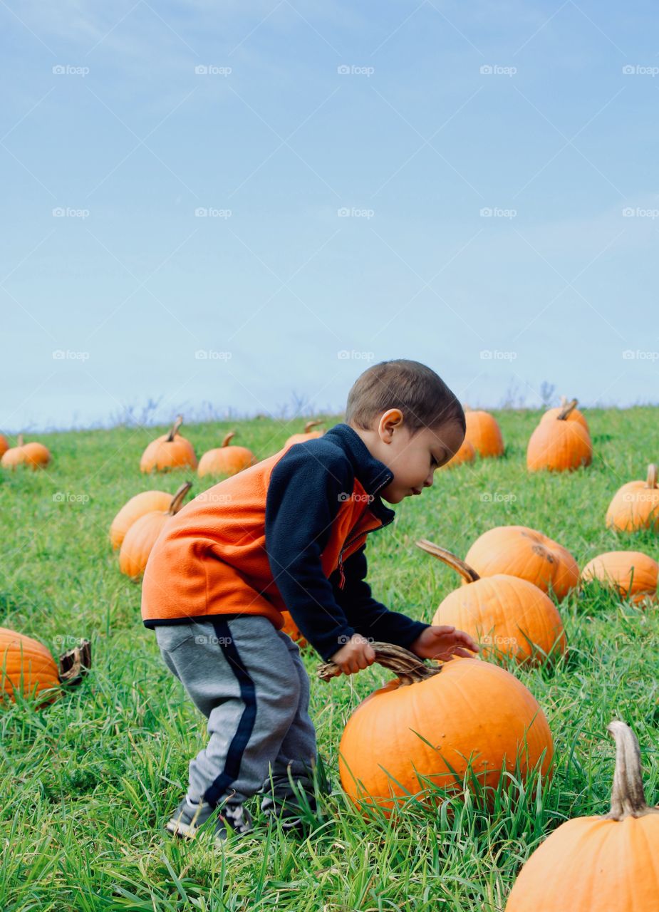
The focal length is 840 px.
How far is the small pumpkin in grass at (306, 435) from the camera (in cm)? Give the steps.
Edge pixels: (284, 443), (323, 430)
True span ≈ 37.2 cm
Span in the image = sqrt((323 - 284)^2 + (443 - 430)^2) = 41 px
Depth = focal length * true span / span in the image = 840 * 37.2 / 41 = 762.1 cm
